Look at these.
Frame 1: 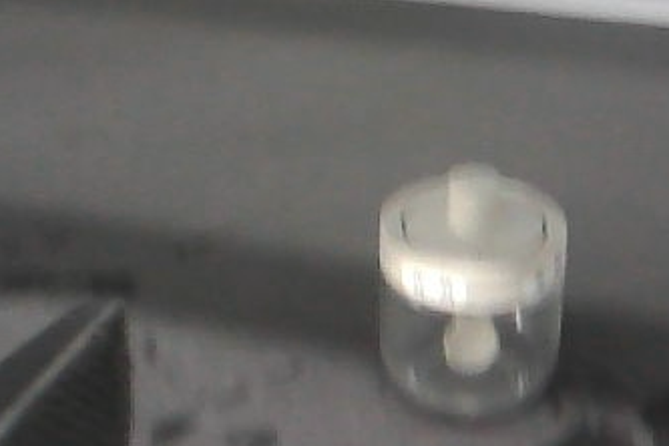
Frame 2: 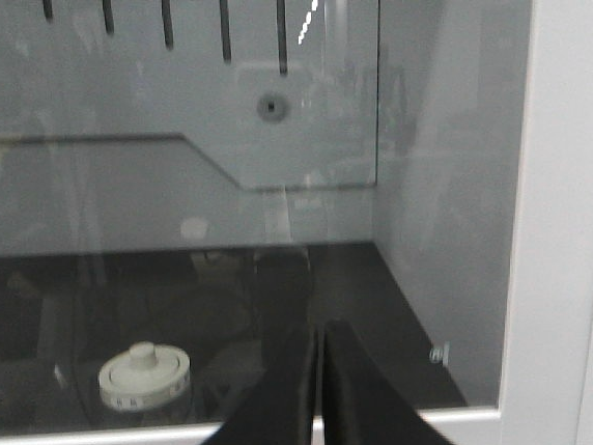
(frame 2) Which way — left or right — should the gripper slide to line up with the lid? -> left
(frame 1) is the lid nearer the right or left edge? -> right
